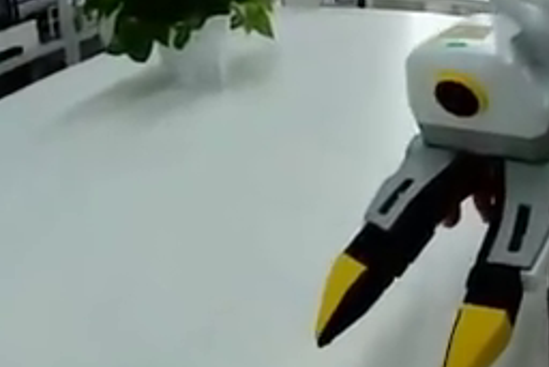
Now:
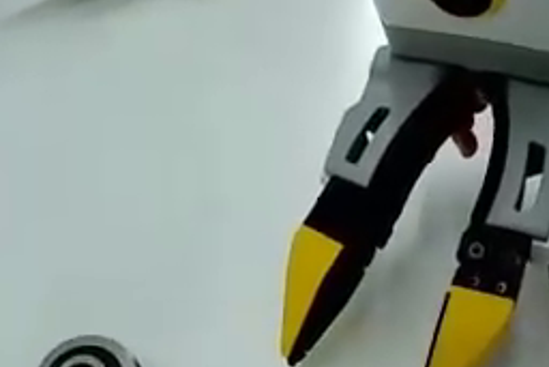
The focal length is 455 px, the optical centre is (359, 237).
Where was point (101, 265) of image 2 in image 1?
[211, 350]
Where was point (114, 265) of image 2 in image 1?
[221, 350]
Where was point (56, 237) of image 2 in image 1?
[170, 327]
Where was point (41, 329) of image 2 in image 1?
out of view
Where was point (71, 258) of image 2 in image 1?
[186, 345]
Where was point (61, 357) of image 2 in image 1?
out of view
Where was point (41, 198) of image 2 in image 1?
[152, 295]
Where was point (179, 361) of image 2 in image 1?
out of view
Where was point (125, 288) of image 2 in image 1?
out of view
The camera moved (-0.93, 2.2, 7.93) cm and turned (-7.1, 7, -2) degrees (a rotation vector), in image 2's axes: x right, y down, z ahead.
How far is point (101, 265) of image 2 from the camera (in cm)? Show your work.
In image 1: (211, 350)
Lens distortion: too large to triangulate
Depth ≈ 19.1 cm
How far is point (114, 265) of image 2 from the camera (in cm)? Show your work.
In image 1: (221, 350)
Lens distortion: too large to triangulate
Depth ≈ 19.2 cm
